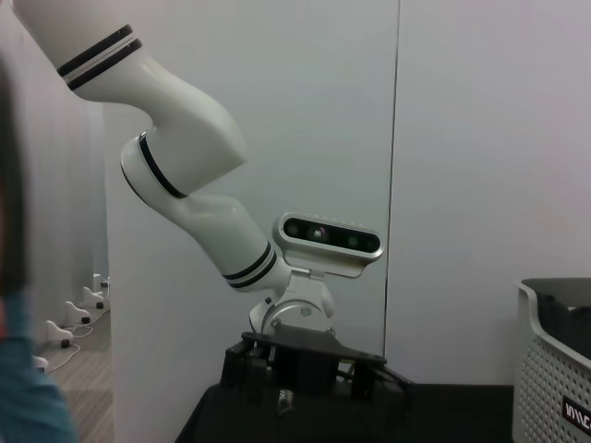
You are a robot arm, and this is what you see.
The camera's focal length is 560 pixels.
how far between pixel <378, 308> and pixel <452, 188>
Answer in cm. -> 20.4 centimetres
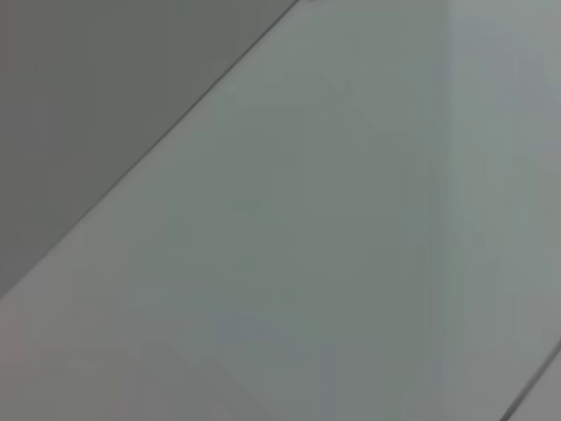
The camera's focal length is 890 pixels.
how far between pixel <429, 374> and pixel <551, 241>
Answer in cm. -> 13.0 centimetres
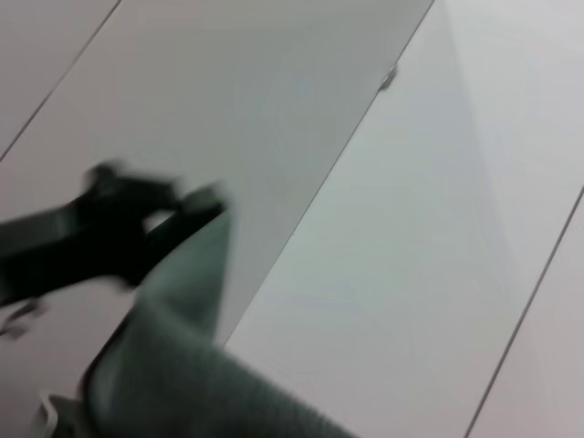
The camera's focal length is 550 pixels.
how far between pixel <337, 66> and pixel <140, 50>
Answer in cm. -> 32.8 centimetres
